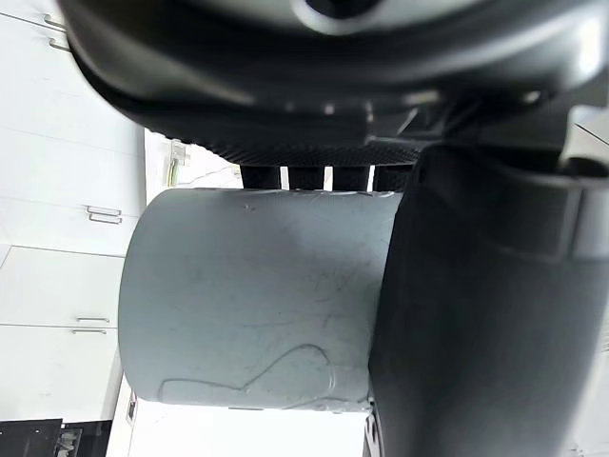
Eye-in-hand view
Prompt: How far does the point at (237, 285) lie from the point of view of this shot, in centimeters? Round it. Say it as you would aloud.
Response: seven centimetres

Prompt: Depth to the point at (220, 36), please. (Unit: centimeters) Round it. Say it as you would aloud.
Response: four centimetres

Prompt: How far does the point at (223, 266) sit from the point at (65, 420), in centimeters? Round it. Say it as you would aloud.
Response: one hundred sixty-six centimetres

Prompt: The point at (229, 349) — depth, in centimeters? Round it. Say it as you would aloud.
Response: seven centimetres

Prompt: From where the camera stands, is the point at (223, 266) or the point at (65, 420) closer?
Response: the point at (223, 266)

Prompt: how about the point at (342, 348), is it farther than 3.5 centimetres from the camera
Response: yes

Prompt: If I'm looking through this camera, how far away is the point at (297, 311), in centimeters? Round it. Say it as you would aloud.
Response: seven centimetres

